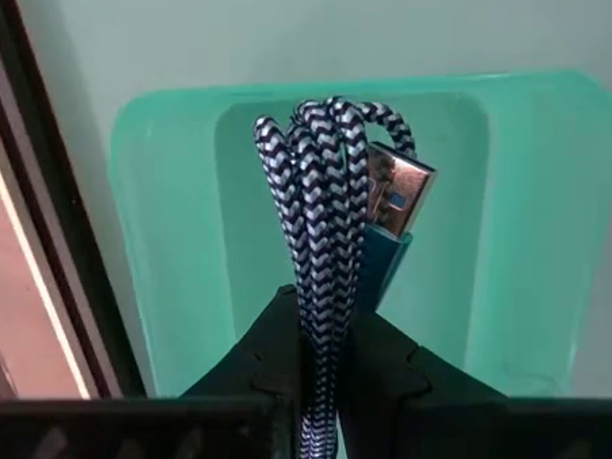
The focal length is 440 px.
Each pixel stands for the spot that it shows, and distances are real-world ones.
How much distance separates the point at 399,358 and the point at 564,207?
11.8 centimetres

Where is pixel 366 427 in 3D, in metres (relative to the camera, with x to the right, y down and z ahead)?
(0.010, 0.031, 0.070)

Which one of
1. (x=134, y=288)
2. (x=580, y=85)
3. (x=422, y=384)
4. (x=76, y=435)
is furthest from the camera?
(x=134, y=288)

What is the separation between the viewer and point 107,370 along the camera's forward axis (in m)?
0.20

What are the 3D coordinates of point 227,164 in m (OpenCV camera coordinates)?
(-0.030, -0.025, 0.166)

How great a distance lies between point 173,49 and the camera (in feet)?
0.50

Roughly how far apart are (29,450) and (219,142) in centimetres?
14.0

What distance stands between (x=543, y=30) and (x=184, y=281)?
0.521ft

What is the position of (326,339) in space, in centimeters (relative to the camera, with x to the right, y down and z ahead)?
(0.4, 2.0, 7.9)

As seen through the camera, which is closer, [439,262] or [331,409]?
[331,409]

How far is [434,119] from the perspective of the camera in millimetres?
152

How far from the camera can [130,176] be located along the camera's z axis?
0.17 meters

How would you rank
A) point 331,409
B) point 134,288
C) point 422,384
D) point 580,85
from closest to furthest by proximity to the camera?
point 422,384 → point 331,409 → point 580,85 → point 134,288

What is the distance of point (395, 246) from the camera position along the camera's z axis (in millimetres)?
87

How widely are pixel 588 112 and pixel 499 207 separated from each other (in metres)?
0.04

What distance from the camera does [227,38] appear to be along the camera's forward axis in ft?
0.49

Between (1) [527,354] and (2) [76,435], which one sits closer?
(2) [76,435]

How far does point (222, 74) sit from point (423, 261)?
4.03 inches

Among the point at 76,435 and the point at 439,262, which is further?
the point at 439,262

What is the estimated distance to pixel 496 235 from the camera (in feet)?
0.54

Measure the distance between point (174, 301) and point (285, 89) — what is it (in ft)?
0.34

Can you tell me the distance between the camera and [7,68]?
0.16 meters

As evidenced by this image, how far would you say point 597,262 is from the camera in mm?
162
